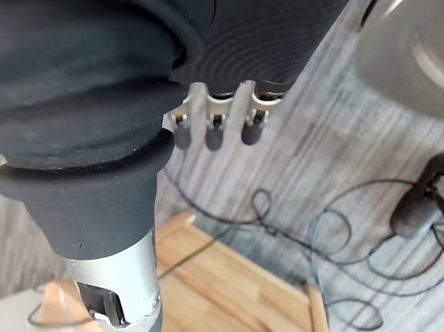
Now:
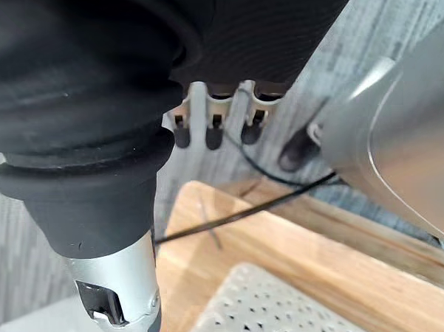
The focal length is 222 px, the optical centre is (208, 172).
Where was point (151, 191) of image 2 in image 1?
on the gripper
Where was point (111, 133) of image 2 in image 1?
on the gripper
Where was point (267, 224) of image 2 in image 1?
hidden
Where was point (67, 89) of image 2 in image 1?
on the gripper
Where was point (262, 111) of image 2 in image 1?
on the gripper
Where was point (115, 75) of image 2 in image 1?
on the gripper
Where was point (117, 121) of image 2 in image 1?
on the gripper
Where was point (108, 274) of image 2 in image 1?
on the gripper
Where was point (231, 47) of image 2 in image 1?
on the gripper
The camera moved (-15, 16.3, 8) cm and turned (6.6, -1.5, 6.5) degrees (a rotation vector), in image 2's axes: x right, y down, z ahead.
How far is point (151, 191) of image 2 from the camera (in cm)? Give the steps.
In image 1: it moves with the camera, so can't triangulate
Depth ≈ 6.4 cm
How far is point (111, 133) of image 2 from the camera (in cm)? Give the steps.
In image 1: it moves with the camera, so can't triangulate
Depth ≈ 4.5 cm
